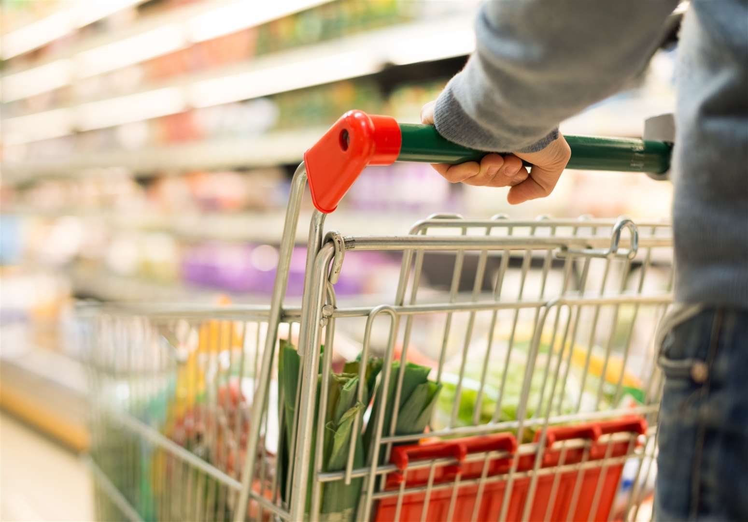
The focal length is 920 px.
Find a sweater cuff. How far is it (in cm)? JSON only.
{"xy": [472, 130], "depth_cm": 73.3}
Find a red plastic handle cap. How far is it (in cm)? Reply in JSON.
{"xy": [348, 155], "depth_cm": 73.6}
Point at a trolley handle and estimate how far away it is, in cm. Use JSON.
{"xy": [432, 147], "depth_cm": 75.5}
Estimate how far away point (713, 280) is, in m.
0.62
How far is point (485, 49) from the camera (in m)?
0.67
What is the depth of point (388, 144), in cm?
73.7
